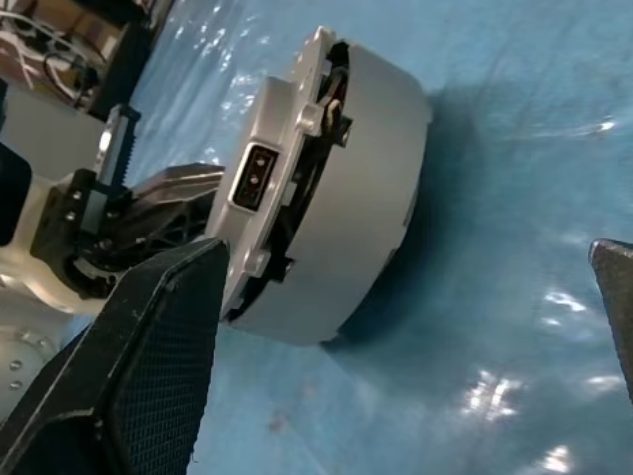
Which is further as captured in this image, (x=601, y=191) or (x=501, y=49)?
(x=501, y=49)

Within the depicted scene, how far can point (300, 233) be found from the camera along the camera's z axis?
0.408 feet

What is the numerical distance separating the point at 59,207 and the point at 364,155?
163 millimetres

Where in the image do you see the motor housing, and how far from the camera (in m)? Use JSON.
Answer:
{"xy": [365, 199], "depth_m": 0.125}

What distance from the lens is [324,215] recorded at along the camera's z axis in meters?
0.124

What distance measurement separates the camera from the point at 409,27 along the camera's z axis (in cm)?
20.2

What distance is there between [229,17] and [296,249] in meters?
0.407

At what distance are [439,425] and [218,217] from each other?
0.075 metres

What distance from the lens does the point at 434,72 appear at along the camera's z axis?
17.7cm

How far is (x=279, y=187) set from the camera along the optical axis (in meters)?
0.121

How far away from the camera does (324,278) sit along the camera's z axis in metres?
0.137

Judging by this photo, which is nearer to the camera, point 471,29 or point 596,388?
point 596,388

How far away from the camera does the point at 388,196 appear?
126 mm

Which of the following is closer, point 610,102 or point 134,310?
point 134,310

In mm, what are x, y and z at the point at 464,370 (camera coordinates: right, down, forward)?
(34, 31, 125)

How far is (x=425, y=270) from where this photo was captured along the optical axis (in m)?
0.147

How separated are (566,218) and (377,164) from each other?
0.044 metres

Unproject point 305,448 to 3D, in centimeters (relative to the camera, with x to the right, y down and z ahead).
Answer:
(-0.3, 6.3, 16.3)
